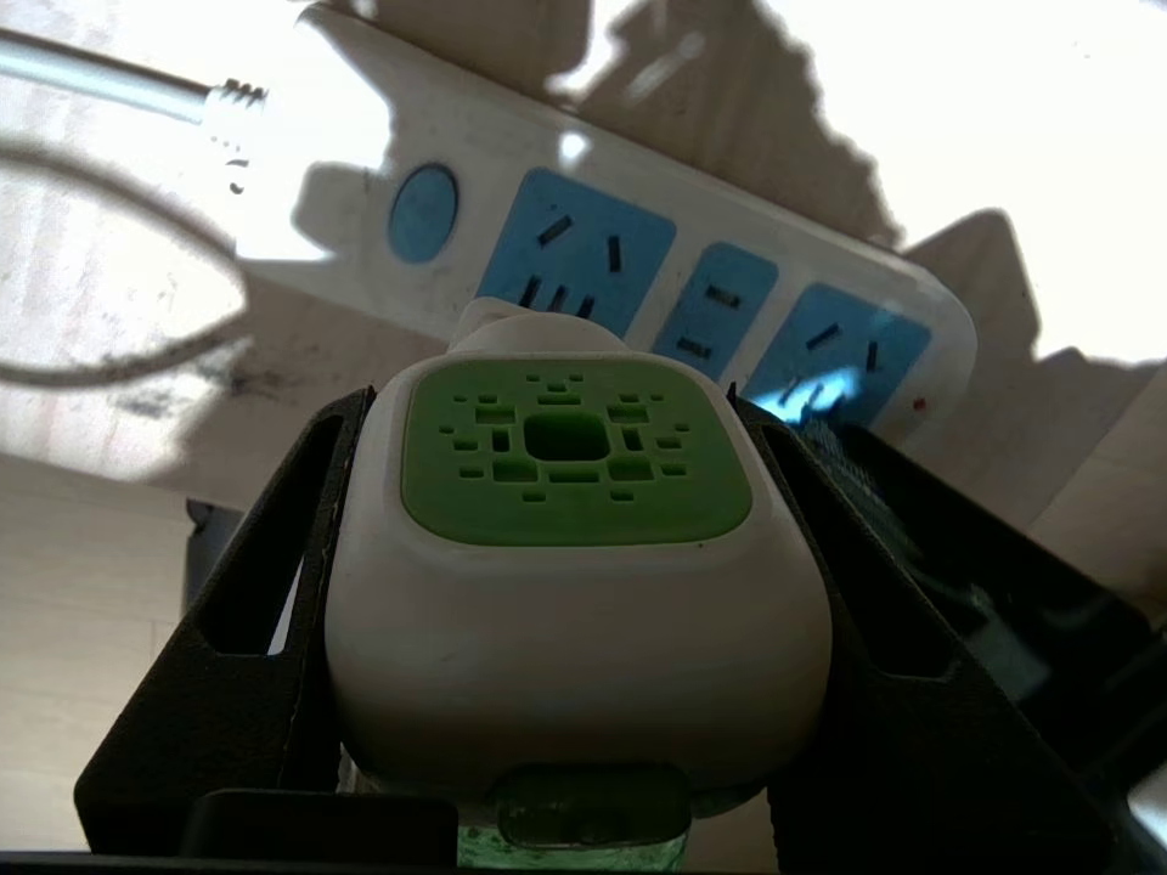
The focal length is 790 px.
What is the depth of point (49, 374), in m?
0.199
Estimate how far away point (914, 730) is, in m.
0.068
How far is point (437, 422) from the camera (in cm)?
8.7
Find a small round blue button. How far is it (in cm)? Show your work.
Position in the image: (426, 198)
Endpoints: (410, 263), (435, 164)
Span in pixels = sqrt((435 - 410)^2 + (263 - 164)^2) = 102 px
Physical span ≈ 2.0 cm
Distance = focal length * physical span / span in pixels = 790 * 2.0 / 102 = 15.5 cm
